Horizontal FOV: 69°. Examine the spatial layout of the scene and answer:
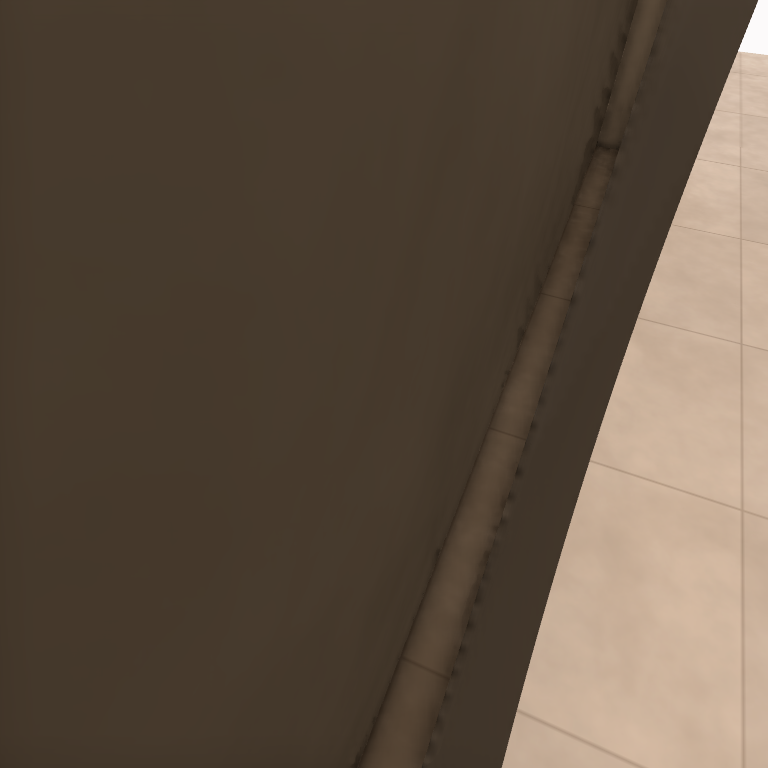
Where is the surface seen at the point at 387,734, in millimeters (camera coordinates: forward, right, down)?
(968, 6, 613)

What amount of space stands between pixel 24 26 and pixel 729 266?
2213mm

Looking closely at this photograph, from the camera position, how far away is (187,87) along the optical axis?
131 millimetres

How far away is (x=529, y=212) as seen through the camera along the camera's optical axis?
858mm

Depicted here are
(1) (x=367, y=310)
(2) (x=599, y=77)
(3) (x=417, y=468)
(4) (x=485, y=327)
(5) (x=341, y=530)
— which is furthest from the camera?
(2) (x=599, y=77)

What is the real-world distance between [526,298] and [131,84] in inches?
50.81

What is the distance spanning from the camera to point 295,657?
0.369 m

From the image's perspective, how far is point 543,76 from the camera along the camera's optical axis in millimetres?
599

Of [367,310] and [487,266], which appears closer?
[367,310]

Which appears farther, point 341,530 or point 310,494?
point 341,530

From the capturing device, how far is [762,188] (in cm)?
225.0

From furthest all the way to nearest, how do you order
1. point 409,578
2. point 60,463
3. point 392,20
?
point 409,578 > point 392,20 > point 60,463

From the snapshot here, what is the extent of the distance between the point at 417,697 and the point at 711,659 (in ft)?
1.854

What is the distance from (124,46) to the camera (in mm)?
112

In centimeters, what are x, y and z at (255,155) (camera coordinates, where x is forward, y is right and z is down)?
(16.3, -3.8, -6.7)

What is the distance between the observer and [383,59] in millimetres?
223

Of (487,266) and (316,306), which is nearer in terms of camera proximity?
(316,306)

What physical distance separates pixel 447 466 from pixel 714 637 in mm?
696

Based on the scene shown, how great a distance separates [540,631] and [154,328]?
3.696ft

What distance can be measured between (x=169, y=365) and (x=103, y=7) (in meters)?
0.083

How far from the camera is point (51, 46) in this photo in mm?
98

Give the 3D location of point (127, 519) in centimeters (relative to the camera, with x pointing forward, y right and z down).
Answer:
(15.8, -7.3, 3.9)

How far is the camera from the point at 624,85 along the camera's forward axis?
229.9cm
